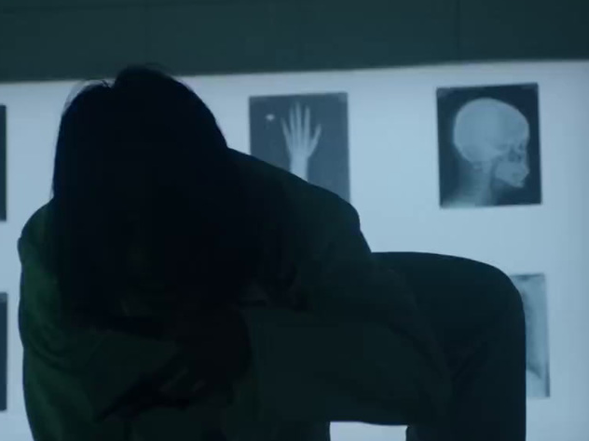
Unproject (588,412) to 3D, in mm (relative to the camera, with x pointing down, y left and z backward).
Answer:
(522, -798, -3207)

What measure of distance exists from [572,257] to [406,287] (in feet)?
6.82

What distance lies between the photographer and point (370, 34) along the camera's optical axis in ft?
11.1

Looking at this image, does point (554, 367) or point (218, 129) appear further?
point (554, 367)

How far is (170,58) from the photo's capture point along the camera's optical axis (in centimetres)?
344

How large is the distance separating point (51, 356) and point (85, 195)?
0.21 m

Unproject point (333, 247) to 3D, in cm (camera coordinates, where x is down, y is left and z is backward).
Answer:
(3, -4, -126)

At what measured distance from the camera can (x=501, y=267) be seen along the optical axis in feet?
10.6

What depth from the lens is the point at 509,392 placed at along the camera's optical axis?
1442 millimetres

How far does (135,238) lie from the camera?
118cm

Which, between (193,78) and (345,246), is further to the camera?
(193,78)

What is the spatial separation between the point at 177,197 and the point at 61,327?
8.5 inches

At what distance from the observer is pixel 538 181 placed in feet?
10.8

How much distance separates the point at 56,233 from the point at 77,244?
0.05 m

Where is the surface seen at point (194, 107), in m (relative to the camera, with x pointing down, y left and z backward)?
(-0.12, 0.11, -1.26)

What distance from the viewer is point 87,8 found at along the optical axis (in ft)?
11.4

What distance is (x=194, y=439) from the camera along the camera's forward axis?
124cm

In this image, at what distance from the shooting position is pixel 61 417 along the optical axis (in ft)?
4.13

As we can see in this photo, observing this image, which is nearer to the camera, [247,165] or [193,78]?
[247,165]

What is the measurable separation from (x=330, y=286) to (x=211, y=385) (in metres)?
0.19

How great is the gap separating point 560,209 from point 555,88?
1.12 feet
